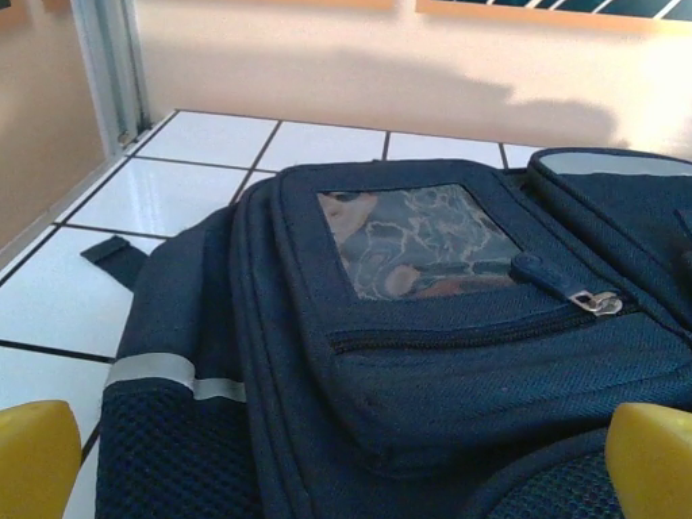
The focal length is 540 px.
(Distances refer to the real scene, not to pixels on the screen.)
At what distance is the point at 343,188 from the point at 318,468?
0.463 feet

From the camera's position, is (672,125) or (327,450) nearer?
(327,450)

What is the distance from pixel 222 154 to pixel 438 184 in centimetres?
22.6

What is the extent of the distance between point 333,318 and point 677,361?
108 millimetres

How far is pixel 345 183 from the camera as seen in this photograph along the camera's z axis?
0.842ft

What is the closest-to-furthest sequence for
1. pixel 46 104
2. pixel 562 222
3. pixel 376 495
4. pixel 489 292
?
pixel 376 495, pixel 489 292, pixel 562 222, pixel 46 104

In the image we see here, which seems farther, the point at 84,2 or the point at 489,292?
the point at 84,2

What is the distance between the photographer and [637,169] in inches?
11.36

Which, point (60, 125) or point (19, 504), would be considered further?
point (60, 125)

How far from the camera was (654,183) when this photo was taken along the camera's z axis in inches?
10.64

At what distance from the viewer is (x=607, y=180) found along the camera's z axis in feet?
0.88

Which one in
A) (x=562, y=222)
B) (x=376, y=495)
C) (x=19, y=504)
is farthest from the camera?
(x=562, y=222)

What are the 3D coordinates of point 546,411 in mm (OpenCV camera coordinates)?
(56, 42, 151)

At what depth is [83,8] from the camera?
432 mm

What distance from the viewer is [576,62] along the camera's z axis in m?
0.44

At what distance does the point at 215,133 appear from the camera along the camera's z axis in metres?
0.46

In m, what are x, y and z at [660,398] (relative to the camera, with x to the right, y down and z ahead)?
(0.092, 0.040, 0.159)

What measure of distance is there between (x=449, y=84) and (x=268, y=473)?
394mm

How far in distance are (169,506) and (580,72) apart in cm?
44.1

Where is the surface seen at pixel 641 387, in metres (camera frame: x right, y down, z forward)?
(0.087, 0.038, 0.160)

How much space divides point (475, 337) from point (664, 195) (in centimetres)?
14.4

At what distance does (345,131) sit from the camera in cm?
47.5

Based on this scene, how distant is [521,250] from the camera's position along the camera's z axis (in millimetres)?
225
